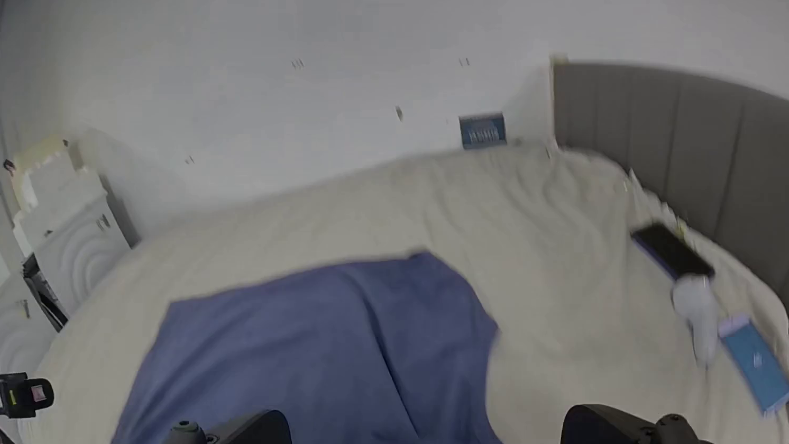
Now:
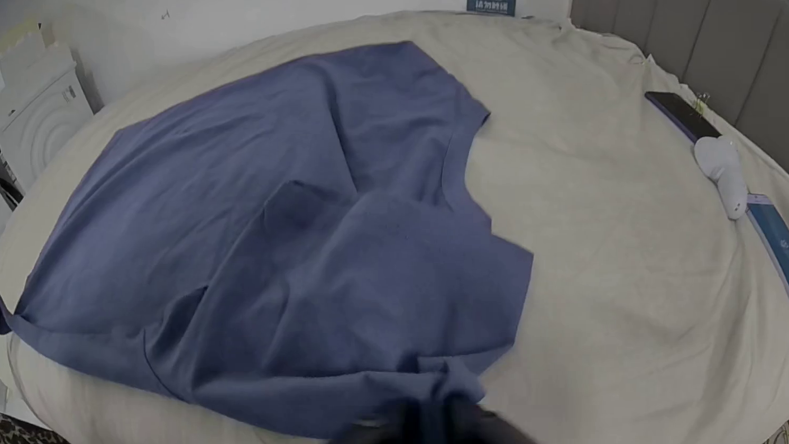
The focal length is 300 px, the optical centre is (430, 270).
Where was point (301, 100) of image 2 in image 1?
[348, 322]
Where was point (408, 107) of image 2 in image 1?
[436, 331]
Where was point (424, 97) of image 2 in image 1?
[446, 316]
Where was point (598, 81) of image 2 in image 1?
[587, 241]
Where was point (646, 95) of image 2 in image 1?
[630, 236]
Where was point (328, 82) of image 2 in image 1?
[367, 301]
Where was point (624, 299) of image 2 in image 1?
out of view
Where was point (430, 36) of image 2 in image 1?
[439, 206]
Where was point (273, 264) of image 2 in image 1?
out of view
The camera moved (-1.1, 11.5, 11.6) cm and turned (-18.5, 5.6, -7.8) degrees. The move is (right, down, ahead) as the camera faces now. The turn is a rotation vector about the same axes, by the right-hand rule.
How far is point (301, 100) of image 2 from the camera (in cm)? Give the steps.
In image 1: (348, 322)
Lens distortion: too large to triangulate
Depth by eye ≈ 28.4 cm
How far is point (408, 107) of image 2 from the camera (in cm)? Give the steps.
In image 1: (436, 331)
Lens distortion: too large to triangulate
Depth by eye ≈ 27.4 cm
